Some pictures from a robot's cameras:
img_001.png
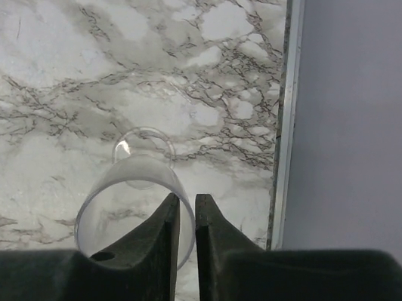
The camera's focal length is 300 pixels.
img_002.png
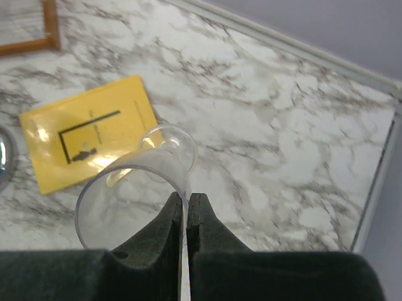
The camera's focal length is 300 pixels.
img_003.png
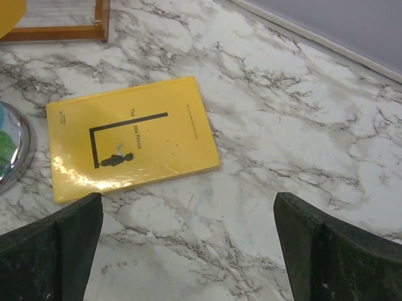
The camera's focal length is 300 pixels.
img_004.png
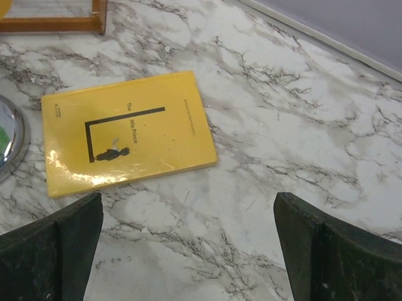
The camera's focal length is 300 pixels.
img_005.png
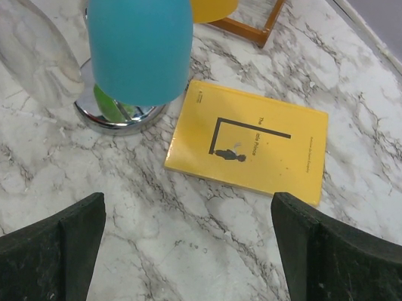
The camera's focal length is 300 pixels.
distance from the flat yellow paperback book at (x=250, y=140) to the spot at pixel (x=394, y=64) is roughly 317 mm
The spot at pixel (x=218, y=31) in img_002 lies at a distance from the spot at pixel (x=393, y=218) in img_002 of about 453 mm.
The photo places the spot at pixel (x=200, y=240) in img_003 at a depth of 367 mm.
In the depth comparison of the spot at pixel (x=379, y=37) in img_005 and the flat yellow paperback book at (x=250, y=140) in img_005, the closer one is the flat yellow paperback book at (x=250, y=140) in img_005.
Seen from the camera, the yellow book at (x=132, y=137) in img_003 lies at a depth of 403 mm.
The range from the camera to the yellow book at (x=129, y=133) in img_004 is 397 mm.
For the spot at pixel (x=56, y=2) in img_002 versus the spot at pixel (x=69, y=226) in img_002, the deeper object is the spot at pixel (x=56, y=2) in img_002.
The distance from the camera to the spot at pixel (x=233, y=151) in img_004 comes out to 411 mm.
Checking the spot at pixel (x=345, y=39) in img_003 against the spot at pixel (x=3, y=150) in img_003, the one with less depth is the spot at pixel (x=3, y=150) in img_003.
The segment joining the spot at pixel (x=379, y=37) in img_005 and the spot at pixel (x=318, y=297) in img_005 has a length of 592 mm.
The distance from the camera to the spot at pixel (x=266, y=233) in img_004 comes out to 369 mm.
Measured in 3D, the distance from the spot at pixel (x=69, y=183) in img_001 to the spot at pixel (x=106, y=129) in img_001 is 73 mm.
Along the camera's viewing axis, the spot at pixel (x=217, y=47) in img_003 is 491 mm out.
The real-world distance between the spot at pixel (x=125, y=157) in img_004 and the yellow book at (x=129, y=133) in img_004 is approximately 33 mm.
